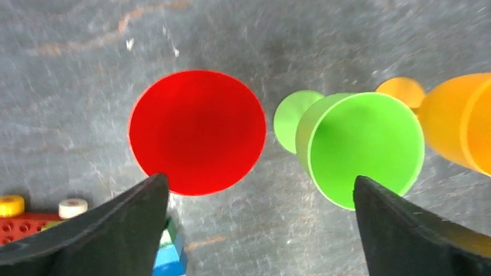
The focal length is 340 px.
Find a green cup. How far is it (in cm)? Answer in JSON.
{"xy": [358, 134], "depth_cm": 29.8}
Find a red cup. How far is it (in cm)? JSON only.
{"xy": [197, 132], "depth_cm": 22.2}
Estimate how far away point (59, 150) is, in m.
0.355
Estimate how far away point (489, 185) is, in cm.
43.7
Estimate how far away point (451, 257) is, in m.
0.072
